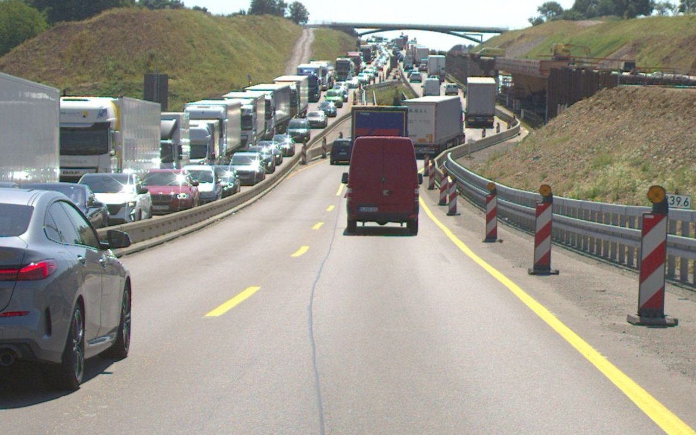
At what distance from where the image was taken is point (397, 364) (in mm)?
17175

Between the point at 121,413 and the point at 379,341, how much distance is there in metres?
6.55

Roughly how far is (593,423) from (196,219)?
38331 mm

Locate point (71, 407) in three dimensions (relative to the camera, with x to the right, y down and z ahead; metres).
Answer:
(-1.81, 1.24, 13.46)

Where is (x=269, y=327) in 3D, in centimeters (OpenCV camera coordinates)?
(-82, 114, 2131)

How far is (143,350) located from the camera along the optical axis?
60.4ft

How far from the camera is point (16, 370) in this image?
505 inches

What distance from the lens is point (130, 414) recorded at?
1337 cm

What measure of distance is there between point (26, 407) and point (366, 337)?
270 inches

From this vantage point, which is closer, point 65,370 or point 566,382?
point 65,370

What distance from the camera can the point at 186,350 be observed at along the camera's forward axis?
18.5m

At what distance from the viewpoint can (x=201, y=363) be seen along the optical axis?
1712 centimetres

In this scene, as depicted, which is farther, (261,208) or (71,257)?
(261,208)

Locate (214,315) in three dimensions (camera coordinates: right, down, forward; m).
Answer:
(-1.52, 1.11, 23.32)

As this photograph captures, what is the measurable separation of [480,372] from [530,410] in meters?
2.95

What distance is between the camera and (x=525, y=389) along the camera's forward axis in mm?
15202

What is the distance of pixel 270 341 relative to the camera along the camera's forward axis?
19.6m

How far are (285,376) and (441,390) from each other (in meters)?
1.55

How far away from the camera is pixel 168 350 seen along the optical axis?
18.5 m

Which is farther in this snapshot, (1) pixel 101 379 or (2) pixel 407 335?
(2) pixel 407 335

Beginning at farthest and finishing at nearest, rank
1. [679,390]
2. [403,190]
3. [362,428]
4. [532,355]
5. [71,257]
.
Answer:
[403,190] → [532,355] → [679,390] → [71,257] → [362,428]

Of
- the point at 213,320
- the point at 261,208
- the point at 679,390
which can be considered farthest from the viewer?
the point at 261,208

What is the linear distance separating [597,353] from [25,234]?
684 cm
